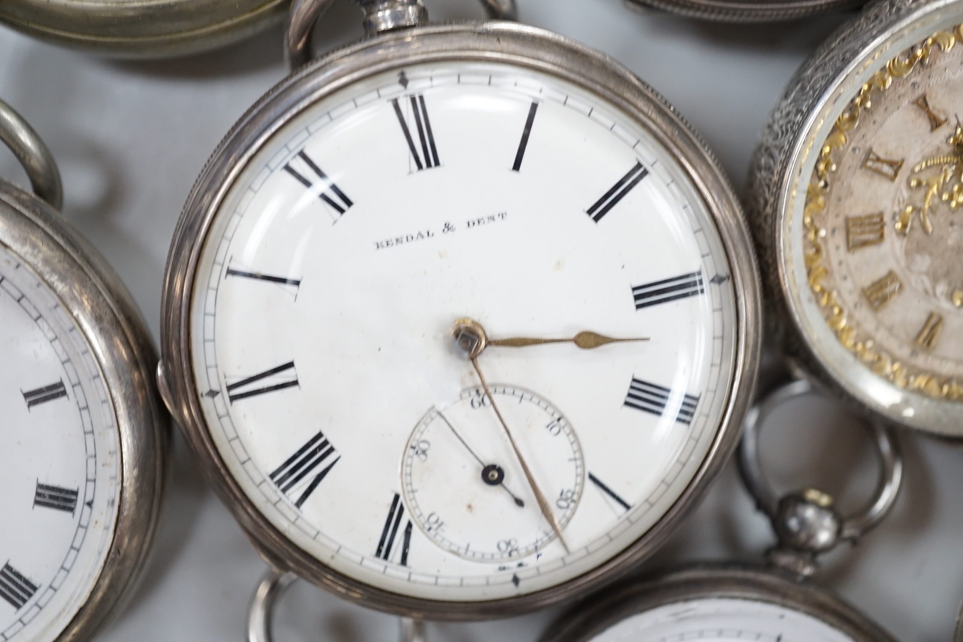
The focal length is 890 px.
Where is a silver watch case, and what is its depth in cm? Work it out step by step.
Position in the image: (390, 60)
Opposite edges: (202, 464), (669, 108)
Apparent size = √((669 − 202)² + (464 − 108)²) = 587 px
Physical size ≈ 4.9 cm
Distance from the camera = focal length × physical size / apparent size = 890 × 4.9 / 587 = 7.4 cm
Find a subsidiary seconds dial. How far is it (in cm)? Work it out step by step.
Position in the image: (490, 475)
Opposite edges: (386, 524), (575, 436)
Apparent size = √((575 − 386)² + (524 − 436)²) = 208 px
Physical size ≈ 1.8 cm
Distance from the camera = focal length × physical size / apparent size = 890 × 1.8 / 208 = 7.7 cm
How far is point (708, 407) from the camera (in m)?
0.077
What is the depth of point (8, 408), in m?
0.078
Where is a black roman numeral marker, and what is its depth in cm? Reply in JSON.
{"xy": [668, 290], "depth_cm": 7.6}
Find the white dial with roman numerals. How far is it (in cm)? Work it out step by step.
Position in the image: (394, 300)
Opposite edges: (194, 316), (733, 343)
Apparent size = √((733 − 194)² + (343 − 316)²) = 540 px
Physical size ≈ 4.5 cm
Distance from the camera = focal length × physical size / apparent size = 890 × 4.5 / 540 = 7.4 cm
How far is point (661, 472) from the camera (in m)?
0.077
